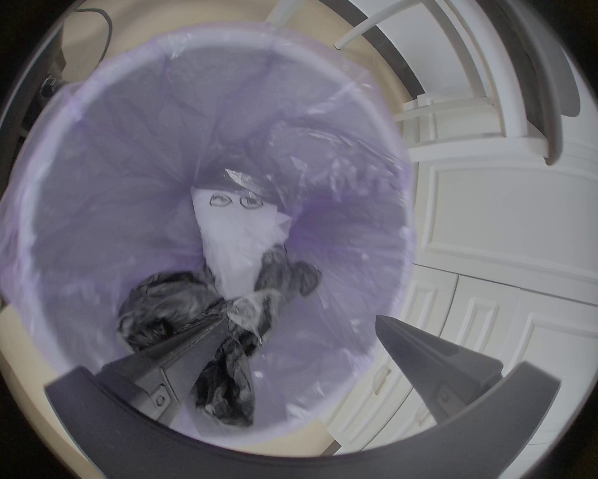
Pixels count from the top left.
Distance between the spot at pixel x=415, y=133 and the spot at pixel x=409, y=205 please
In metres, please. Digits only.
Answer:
0.705
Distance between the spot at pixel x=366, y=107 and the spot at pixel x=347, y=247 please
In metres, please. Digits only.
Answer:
0.118
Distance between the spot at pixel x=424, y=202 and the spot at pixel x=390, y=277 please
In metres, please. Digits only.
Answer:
0.498
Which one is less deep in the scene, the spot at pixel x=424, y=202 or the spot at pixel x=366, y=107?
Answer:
spot at pixel x=366, y=107
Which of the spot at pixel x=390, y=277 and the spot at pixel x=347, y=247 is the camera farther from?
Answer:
spot at pixel x=347, y=247
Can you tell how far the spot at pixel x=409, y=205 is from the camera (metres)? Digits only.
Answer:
0.113
